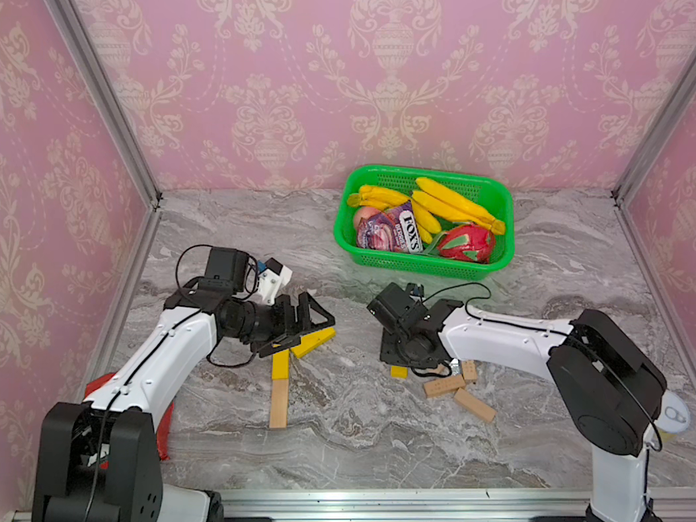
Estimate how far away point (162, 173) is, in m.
1.228
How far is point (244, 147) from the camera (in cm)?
115.7
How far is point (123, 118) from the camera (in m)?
1.075
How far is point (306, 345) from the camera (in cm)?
96.3
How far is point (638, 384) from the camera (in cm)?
51.9
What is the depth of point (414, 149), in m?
1.155
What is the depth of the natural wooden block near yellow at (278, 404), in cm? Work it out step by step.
Real size ≈ 8.6 cm
Endpoints: (278, 379), (278, 429)
Apparent size = 429 − 379 = 50 px
Focal length ≈ 490 px
Distance = focal length × real size / apparent size = 490 × 8.6 / 50 = 84.3 cm
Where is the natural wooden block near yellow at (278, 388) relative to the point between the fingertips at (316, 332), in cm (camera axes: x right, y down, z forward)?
-7.7, 11.6, 6.8
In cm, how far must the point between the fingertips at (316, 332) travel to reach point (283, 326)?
10.8
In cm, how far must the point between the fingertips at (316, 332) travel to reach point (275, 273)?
12.3
